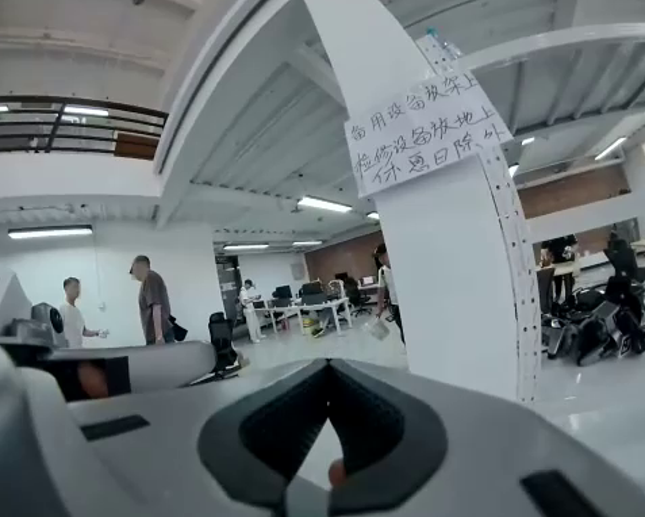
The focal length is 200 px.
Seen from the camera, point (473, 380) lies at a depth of 11.5 in.
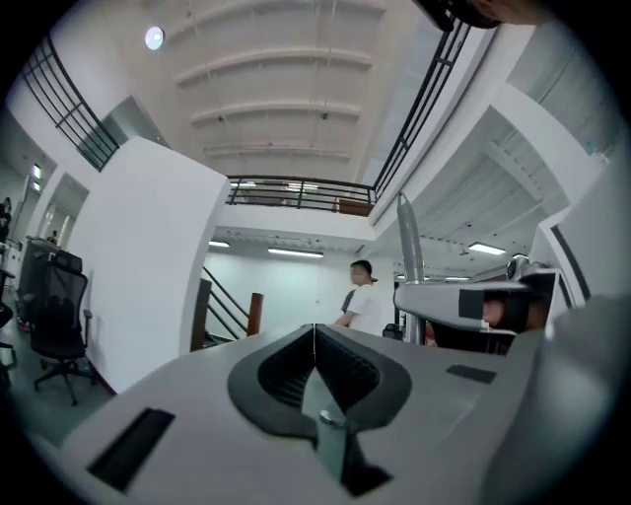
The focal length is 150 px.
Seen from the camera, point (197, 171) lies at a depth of 39.1 in.
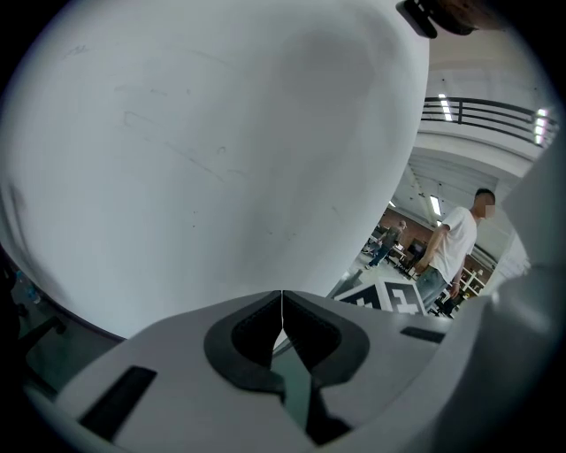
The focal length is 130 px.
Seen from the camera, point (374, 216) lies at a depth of 12.5 in.
